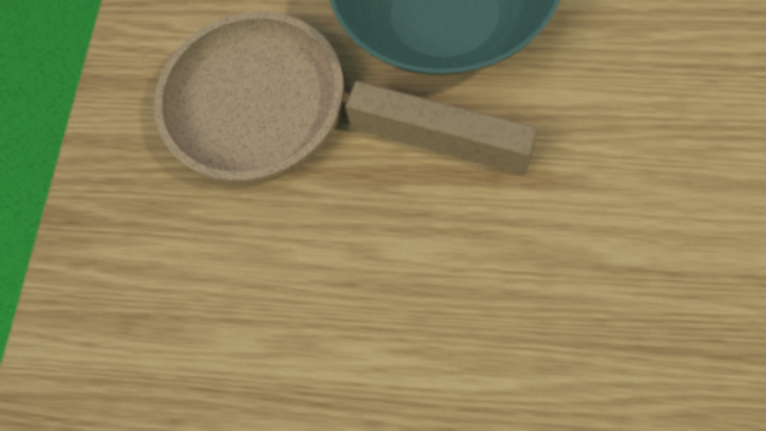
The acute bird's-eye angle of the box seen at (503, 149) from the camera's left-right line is 19 degrees.
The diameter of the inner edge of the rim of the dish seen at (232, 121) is 73 mm.
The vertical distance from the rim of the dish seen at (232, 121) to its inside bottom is 10 mm.
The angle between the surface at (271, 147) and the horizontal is 0 degrees.
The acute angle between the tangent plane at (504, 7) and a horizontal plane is 35 degrees.
